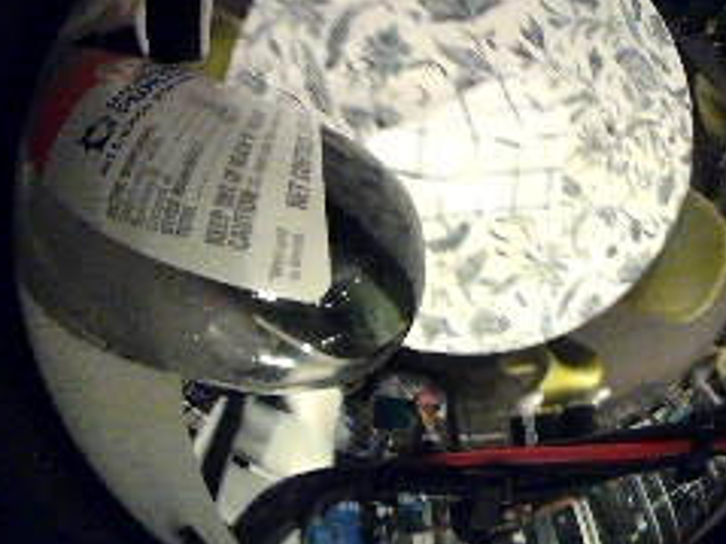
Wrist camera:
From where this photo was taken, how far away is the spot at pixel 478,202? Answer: About 288 millimetres.
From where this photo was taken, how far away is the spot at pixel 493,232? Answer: About 304 millimetres.
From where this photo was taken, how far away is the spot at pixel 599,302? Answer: About 314 millimetres.
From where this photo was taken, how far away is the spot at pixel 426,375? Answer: About 1378 millimetres.
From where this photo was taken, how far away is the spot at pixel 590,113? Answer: About 172 millimetres.
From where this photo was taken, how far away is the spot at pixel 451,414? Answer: About 1156 millimetres.
